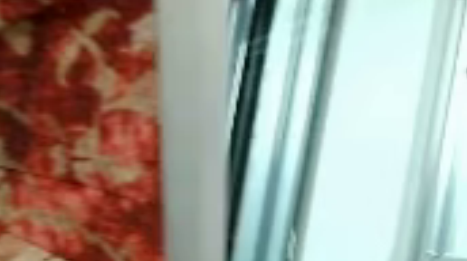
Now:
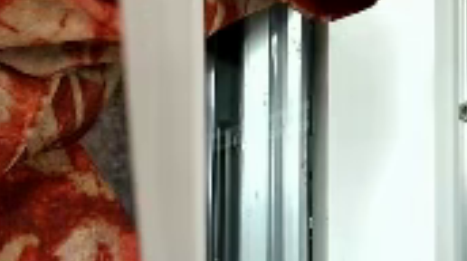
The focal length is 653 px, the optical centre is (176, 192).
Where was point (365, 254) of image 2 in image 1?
[360, 87]
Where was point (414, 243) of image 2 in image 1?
[400, 85]
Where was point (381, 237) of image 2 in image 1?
[374, 77]
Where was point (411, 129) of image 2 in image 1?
out of view
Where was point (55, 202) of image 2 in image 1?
out of view
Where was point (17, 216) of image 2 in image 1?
out of view
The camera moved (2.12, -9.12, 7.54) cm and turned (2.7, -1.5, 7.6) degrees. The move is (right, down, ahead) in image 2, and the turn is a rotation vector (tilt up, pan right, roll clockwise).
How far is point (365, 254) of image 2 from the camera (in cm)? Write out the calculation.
Match in image 1: (360, 87)
Lens distortion: small
With the camera's turn undone = (360, 87) rotated by (-2.7, 1.5, -7.6) degrees = (364, 93)
Shift in y = 93 - 254 = -161 px
Pixels from centre = 93 - 192 = -99 px
Depth = (focal length · move down - pixels from centre · move ahead) / shift = (653 · (-9.12) - (-99) · 7.54) / (-161) = (-5955.36 - (-746.46)) / (-161) = -5208.9 / (-161) = 32.4 cm
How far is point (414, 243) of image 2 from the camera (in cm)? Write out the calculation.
Match in image 1: (400, 85)
Lens distortion: small
With the camera's turn undone = (400, 85) rotated by (-2.7, 1.5, -7.6) degrees = (403, 86)
Shift in y = 86 - 243 = -157 px
Pixels from centre = 86 - 192 = -106 px
Depth = (focal length · move down - pixels from centre · move ahead) / shift = (653 · (-9.12) - (-106) · 7.54) / (-157) = (-5955.36 - (-799.24)) / (-157) = -5156.12 / (-157) = 32.8 cm
